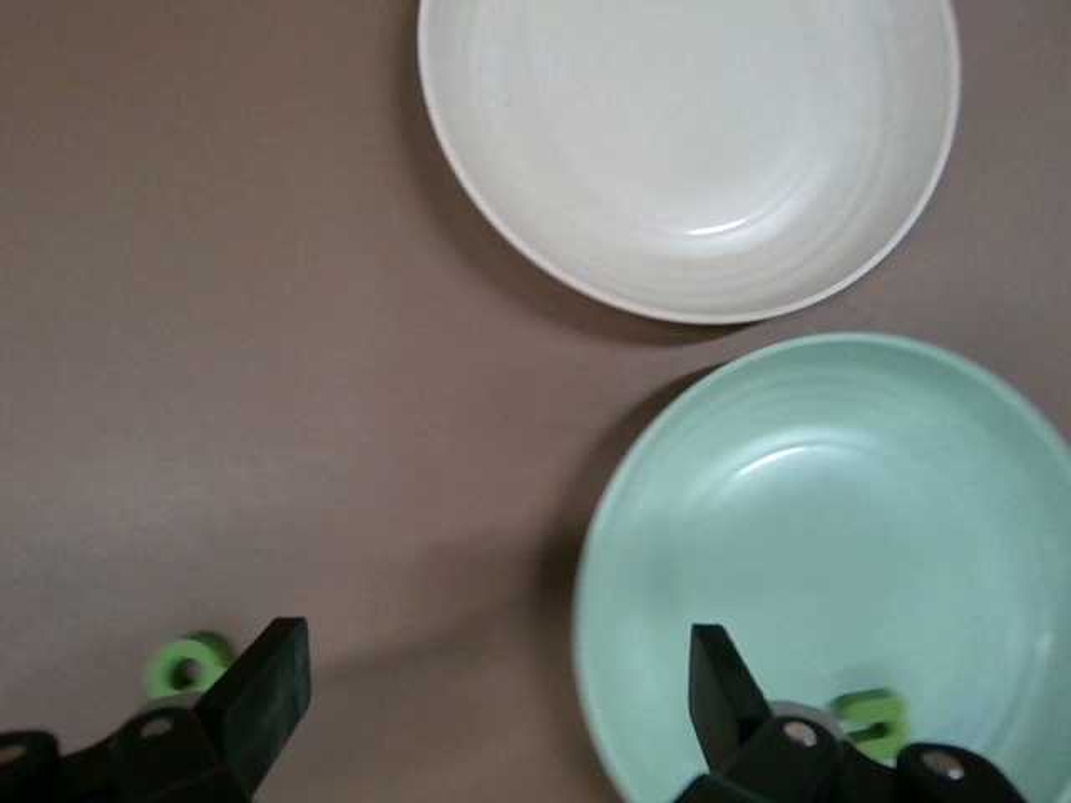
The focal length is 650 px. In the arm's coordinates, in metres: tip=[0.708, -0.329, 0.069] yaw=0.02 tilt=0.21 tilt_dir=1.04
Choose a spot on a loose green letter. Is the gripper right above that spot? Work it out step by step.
Loose green letter: pixel (186, 666)
Going straight down, the gripper lands at: (491, 597)
Gap right in the image ≈ -0.104 m
Gap up in the image ≈ -0.020 m
Image right, in the arm's axes = (cos(yaw), sin(yaw)) = (cos(0.02), sin(0.02)) = (1.000, 0.020)
Image up, in the arm's axes = (-sin(yaw), cos(yaw)) = (-0.020, 1.000)
Move = gap right · image right + gap up · image up = -0.104 · (1.000, 0.020) + (-0.020) · (-0.020, 1.000) = (-0.104, -0.022) m
New position = tip + move = (0.708, -0.329) + (-0.104, -0.022) = (0.604, -0.351) m
Length of the move = √((-0.104)² + (-0.022)²) = 0.106 m
Lined up (within 0.02 m)? 0.106 ≥ 0.02, so no
